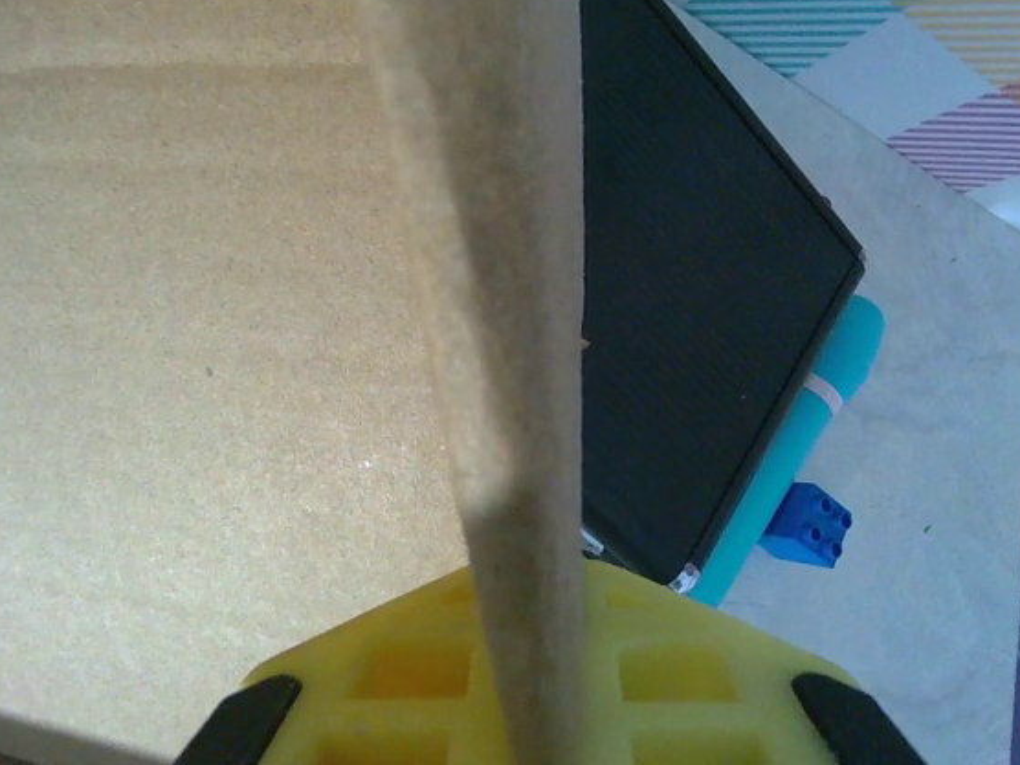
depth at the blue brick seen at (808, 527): 35.6 cm
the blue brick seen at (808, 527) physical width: 3.8 cm
